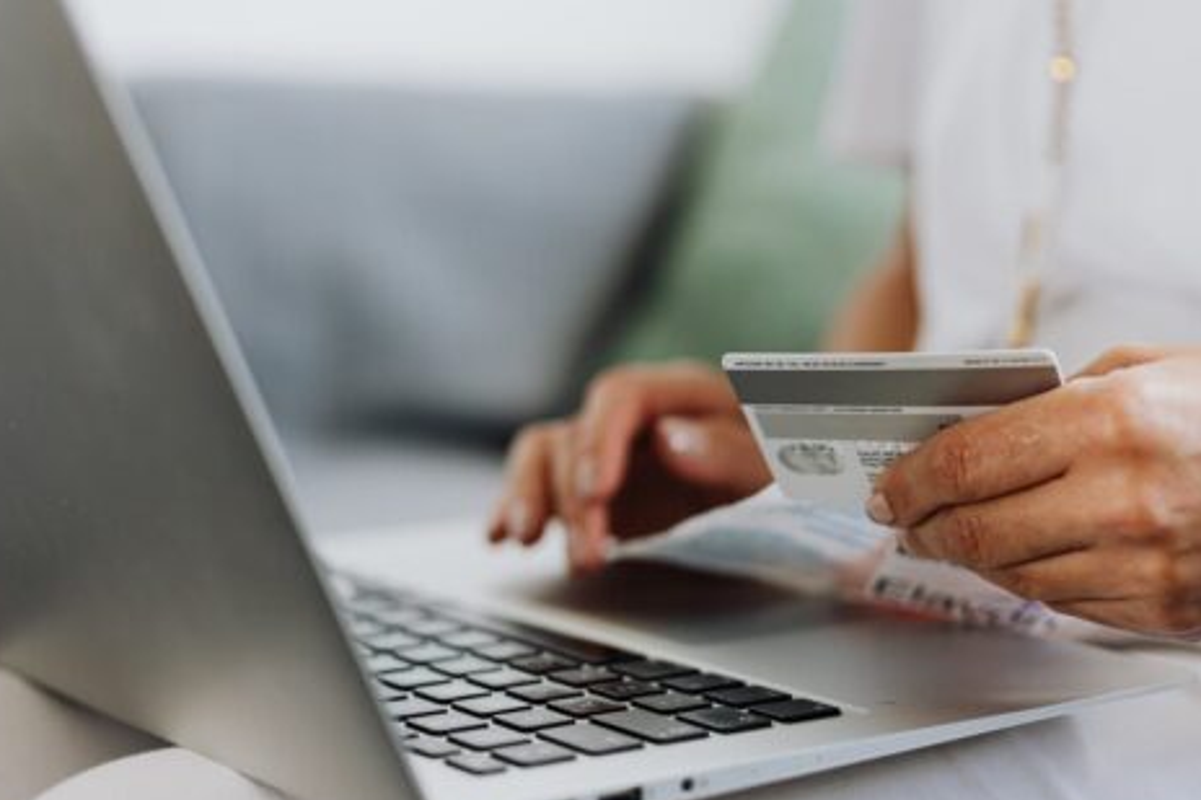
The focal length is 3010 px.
Q: How long would a straight line from the laptop keyboard at (539, 689) to the white credit card at (868, 407) be, in centimeters? Format: JSON
A: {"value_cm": 11.4}
Q: How far does the white credit card at (868, 407) extend at its longest, in centimeters? Format: JSON
A: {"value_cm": 7.9}
